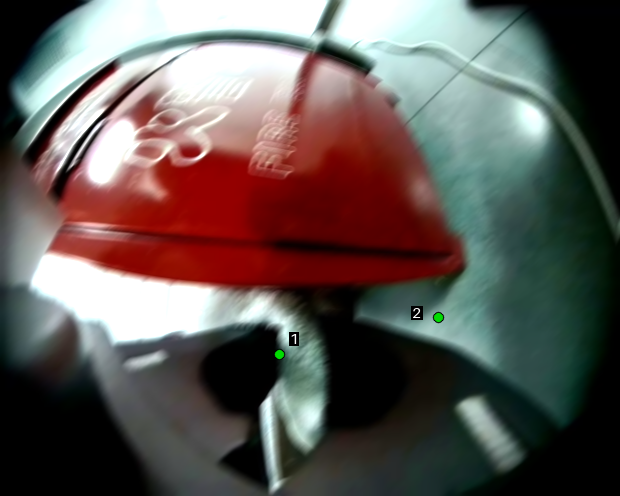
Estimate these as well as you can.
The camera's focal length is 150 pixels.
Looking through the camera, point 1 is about 6.3 centimetres away.
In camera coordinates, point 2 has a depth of 15.4 centimetres.
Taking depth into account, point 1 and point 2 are 22.2 centimetres apart.
